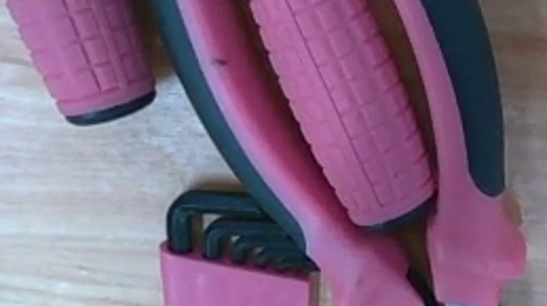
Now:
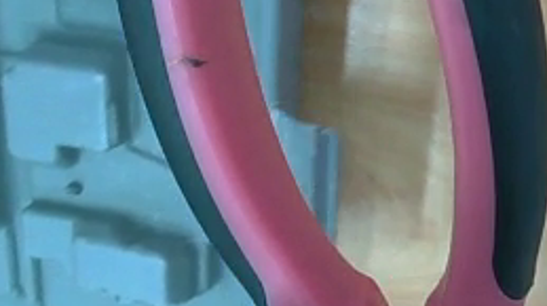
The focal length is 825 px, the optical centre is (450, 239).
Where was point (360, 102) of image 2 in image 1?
out of view
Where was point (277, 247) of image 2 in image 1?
moved
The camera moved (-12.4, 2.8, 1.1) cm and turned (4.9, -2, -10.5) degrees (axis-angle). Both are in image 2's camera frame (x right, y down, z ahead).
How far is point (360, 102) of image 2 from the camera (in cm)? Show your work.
Same point in image 1: out of view, so can't triangulate
Estimated depth: about 19.7 cm
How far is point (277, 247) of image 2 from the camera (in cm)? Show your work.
Same point in image 1: it moved, so can't triangulate
Estimated depth: about 12.2 cm
